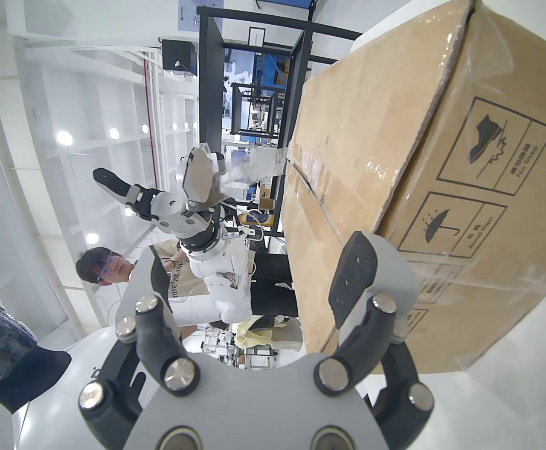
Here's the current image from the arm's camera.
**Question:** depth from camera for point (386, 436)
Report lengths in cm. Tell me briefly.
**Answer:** It's 5.4 cm away.

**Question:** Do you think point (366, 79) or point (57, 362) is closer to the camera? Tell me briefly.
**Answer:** That's point (366, 79).

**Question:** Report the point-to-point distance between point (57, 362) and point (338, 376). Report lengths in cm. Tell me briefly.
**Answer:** 56.9 cm

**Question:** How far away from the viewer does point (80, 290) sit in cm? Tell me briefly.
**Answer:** Somewhere near 206.2 cm.

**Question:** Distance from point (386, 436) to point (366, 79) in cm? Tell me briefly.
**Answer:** Approximately 17.7 cm.

